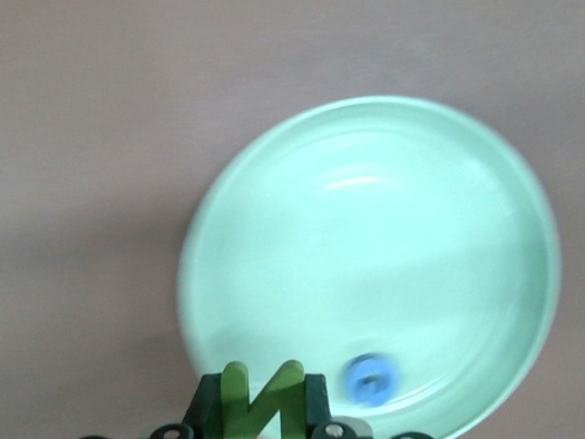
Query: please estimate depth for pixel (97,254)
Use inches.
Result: 9.1 inches
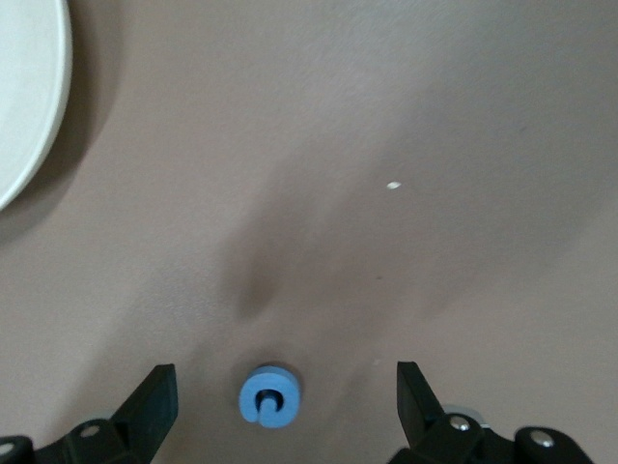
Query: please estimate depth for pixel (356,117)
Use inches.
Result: 7.1 inches
